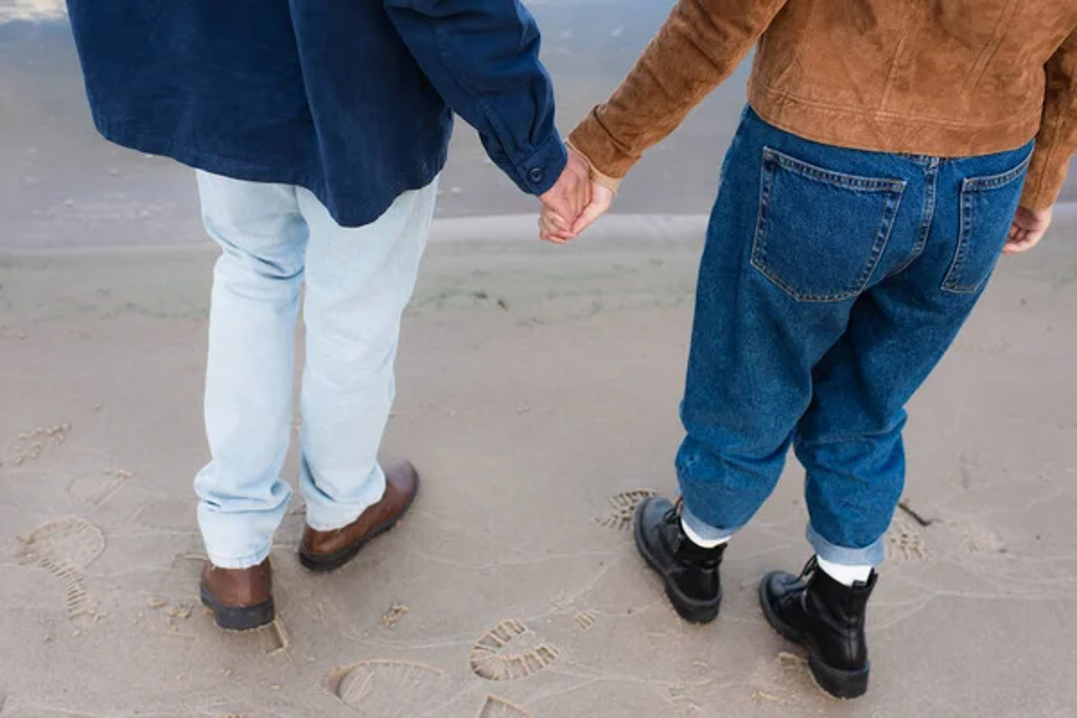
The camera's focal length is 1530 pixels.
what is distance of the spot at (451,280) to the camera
Its depth is about 3.53 meters.
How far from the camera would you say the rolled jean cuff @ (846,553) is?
That's 2.52 meters.
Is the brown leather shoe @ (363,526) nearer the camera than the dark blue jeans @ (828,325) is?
No
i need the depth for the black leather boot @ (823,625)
It's roughly 2.56 meters from the lens.
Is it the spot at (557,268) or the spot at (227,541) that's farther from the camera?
It would be the spot at (557,268).
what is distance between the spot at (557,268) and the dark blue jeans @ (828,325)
About 1.41 meters.
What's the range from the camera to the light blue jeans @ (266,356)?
Roughly 2.44 meters from the viewpoint.
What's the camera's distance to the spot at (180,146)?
I'd estimate 2.19 meters.
